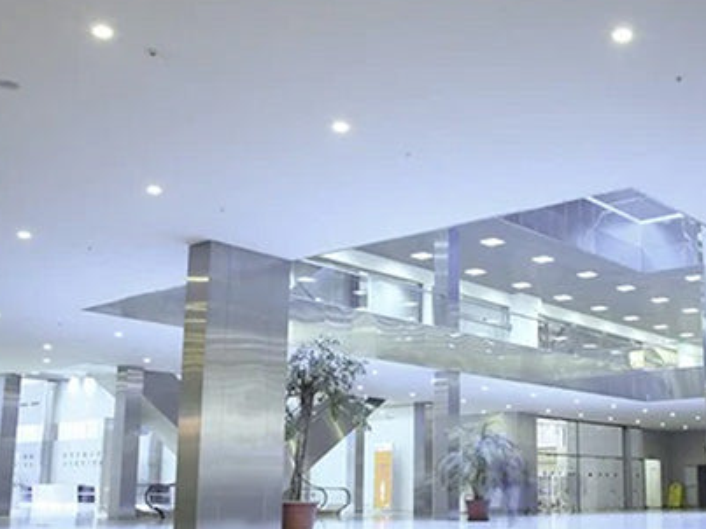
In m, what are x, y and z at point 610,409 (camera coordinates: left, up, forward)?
(-10.33, -5.81, 35.79)

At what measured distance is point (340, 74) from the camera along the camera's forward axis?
902cm

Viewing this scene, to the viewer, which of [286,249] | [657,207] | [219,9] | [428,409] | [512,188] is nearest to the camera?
[219,9]

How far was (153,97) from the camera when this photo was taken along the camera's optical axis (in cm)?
979

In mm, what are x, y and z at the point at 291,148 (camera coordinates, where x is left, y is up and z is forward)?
(694, 1364, 11009)

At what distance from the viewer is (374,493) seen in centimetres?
3823

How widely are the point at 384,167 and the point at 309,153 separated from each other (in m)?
0.96

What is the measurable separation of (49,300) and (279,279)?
7.13 meters

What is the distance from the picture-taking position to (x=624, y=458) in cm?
4383

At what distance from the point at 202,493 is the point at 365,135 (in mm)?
6672

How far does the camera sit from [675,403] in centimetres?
3313

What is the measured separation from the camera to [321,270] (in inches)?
808

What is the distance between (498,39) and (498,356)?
19429 millimetres

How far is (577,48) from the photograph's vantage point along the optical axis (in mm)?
8186

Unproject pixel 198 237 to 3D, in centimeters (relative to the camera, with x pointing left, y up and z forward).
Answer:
(240, 42, 1502)

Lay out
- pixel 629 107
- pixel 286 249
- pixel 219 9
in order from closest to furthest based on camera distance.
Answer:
pixel 219 9
pixel 629 107
pixel 286 249

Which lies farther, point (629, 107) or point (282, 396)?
point (282, 396)

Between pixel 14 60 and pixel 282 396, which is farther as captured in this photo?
pixel 282 396

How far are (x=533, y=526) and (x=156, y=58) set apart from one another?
14.6 meters

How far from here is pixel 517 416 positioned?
3875cm

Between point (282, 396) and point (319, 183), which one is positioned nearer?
point (319, 183)

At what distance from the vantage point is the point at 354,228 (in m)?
14.1

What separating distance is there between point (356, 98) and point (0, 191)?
6.04 meters
